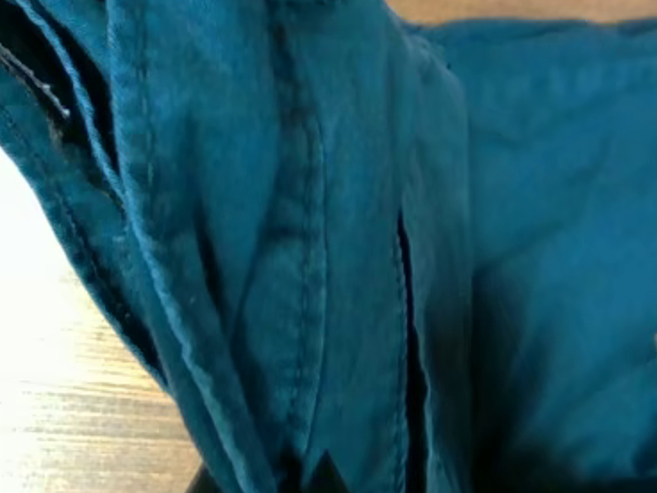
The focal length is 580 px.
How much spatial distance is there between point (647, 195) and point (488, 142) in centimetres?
9.4

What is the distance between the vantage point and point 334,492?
0.071 meters

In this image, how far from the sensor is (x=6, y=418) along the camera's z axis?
25.2 cm

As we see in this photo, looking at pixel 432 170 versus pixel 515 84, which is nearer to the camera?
pixel 432 170

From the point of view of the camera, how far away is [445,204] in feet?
0.905

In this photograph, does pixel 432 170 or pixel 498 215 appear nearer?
pixel 432 170

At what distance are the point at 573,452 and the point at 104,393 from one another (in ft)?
0.723

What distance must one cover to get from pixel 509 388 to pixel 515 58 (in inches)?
6.50

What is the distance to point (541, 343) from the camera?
0.966 feet

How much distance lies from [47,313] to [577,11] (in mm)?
314

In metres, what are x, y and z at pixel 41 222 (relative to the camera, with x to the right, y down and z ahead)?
(-0.134, -0.011, 0.260)

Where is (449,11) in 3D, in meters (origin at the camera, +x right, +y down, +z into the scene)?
(0.062, -0.122, 0.309)

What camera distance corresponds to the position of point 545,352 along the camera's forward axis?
0.293 meters

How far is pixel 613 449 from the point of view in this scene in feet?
0.909

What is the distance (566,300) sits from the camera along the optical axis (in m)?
0.304

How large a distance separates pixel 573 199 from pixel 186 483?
0.244 m

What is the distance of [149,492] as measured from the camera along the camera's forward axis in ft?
0.864

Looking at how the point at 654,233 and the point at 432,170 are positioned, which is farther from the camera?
the point at 654,233

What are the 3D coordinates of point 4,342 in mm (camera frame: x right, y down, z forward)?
(-150, 44, 253)

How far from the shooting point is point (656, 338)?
304mm

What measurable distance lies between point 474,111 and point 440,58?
32 millimetres
